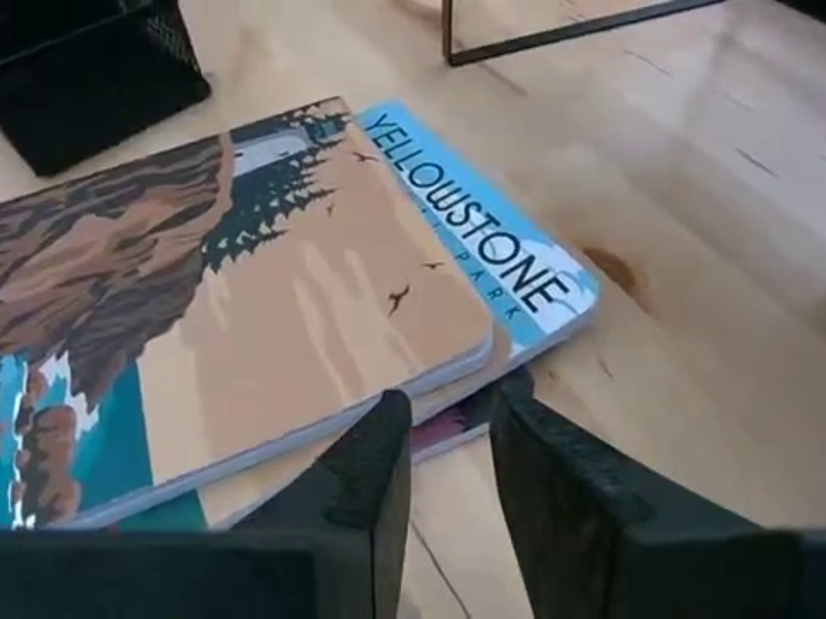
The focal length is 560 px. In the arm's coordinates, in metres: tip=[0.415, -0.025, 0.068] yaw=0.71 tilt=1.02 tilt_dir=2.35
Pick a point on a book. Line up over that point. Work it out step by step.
Book: at (121, 334)
Spot straight below the gripper: (458, 525)
Gap right in the image ≈ -0.105 m
Gap up in the image ≈ 0.052 m
Image right, in the arm's axes = (cos(yaw), sin(yaw)) = (cos(0.71), sin(0.71)) = (0.758, 0.652)
Image up, in the arm's axes = (-sin(yaw), cos(yaw)) = (-0.652, 0.758)
Move = gap right * image right + gap up * image up = -0.105 * (0.758, 0.652) + 0.052 * (-0.652, 0.758) = (-0.113, -0.029) m
Target = tip + move = (0.415, -0.025) + (-0.113, -0.029) = (0.302, -0.054) m
Length of the move = sqrt((-0.113)^2 + (-0.029)^2) = 0.117 m
Already lined up (within 0.02 m)? 0.117 >= 0.02, so no
